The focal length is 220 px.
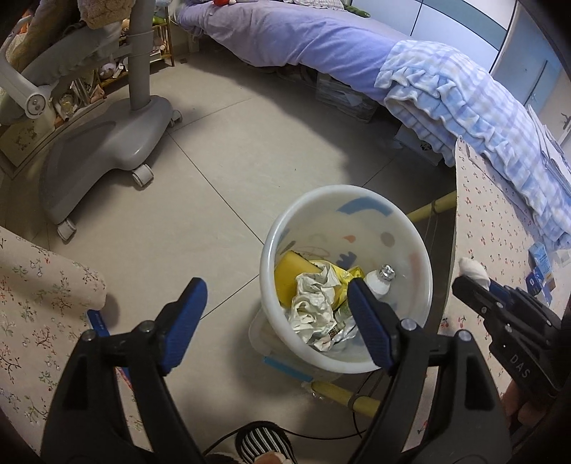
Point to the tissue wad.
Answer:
[473, 270]

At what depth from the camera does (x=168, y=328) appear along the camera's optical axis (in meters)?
0.069

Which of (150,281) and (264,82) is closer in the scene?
(150,281)

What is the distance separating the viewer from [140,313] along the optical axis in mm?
409

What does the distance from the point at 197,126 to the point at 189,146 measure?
11.4 cm

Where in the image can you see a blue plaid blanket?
(464, 100)

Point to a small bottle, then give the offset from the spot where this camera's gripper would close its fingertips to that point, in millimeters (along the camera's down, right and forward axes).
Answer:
(380,280), offset (34, 129, 114)

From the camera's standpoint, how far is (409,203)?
0.643 m

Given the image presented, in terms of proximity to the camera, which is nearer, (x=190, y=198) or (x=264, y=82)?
(x=190, y=198)

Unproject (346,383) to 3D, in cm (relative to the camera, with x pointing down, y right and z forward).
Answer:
(35.9, 15.7, 38.3)

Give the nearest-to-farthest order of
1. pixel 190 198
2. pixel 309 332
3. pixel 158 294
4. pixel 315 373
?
pixel 309 332, pixel 315 373, pixel 158 294, pixel 190 198

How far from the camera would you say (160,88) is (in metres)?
0.853

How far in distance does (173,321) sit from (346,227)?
254mm

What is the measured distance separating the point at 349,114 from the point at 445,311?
0.874 m

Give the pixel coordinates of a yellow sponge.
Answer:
[289, 277]

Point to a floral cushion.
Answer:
(36, 303)

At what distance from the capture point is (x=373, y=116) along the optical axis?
0.857 m

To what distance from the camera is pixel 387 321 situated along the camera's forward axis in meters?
0.074

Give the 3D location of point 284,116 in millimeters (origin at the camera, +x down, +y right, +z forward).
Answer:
(-417, 31, 771)

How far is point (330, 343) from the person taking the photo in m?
0.208

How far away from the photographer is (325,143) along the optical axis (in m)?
0.718

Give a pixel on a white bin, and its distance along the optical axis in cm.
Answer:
(266, 250), 18.0 cm

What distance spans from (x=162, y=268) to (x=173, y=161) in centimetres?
34.4
